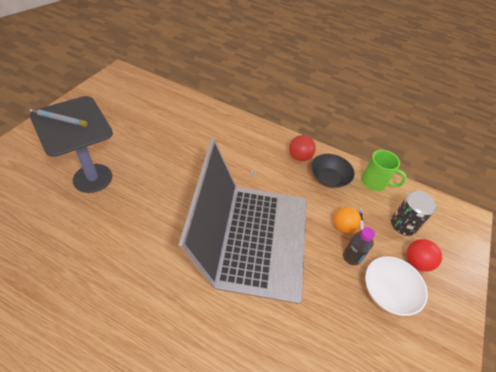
Depth-wise, of the mug @ [380, 175] and the bottle @ [359, 246], the nearer is the bottle.
The laptop @ [245, 235] lies at roughly 879 mm from the camera.
The mug @ [380, 175] and the bowl @ [396, 286] are 303 mm apart.
From the look of it, the point at [239, 208] is 931 mm from the camera.
Measured point to point, the point at [425, 329] and the bottle @ [359, 246] are 230 mm apart.
